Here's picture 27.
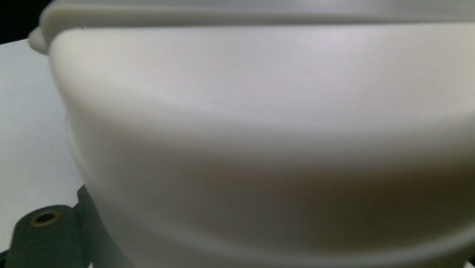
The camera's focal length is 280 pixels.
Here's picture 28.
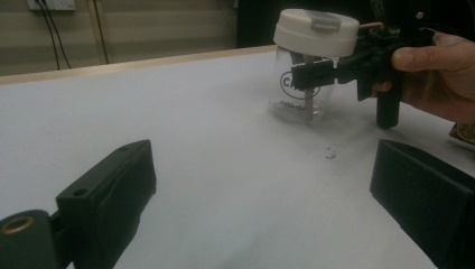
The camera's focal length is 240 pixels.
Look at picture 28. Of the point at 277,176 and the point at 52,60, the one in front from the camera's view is the point at 277,176.
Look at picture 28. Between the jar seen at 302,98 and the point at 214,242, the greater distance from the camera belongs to the jar seen at 302,98.
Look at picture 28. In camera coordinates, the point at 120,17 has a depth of 1.28 meters.
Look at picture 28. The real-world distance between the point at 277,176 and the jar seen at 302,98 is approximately 0.10 meters.
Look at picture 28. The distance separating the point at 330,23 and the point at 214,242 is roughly 0.20 meters.
